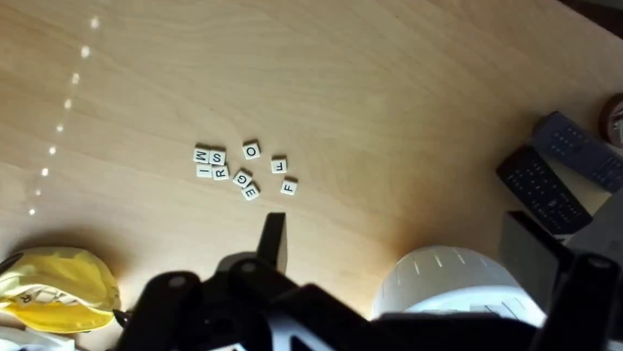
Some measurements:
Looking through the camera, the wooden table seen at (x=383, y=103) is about 47.9 cm away.
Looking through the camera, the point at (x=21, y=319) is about 60.1 cm away.
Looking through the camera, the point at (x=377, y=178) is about 53.0 cm away.
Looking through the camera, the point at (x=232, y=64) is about 45.2 cm away.
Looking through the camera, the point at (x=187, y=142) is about 49.7 cm away.
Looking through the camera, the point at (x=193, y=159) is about 50.8 cm away.
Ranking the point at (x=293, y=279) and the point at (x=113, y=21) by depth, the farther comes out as the point at (x=293, y=279).
